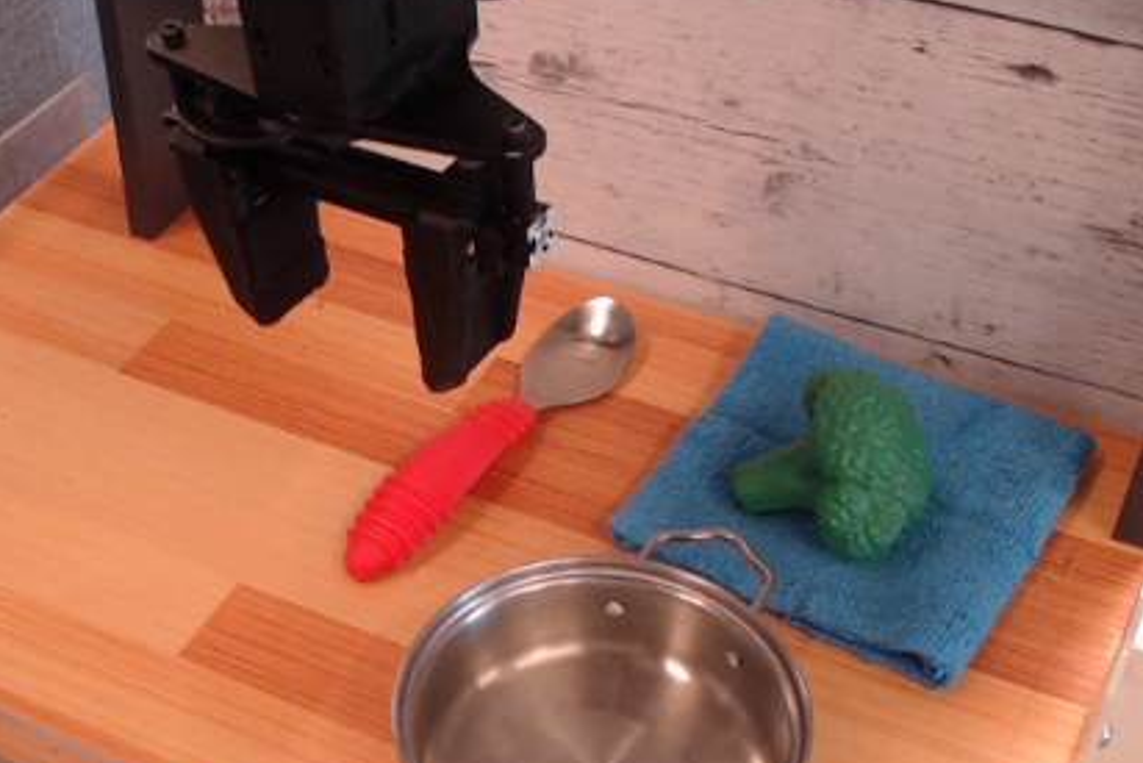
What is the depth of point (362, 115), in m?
0.345
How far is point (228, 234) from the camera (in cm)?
38.9
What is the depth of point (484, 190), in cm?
34.5
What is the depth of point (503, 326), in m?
0.389
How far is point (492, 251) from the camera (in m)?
0.355
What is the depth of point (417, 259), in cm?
35.6
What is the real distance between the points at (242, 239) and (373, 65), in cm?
6.5
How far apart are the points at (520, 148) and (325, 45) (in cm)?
4.4
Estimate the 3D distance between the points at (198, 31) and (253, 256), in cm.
5.2
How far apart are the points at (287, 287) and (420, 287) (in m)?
0.062
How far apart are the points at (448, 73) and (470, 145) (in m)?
0.029
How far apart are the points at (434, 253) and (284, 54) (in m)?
0.050
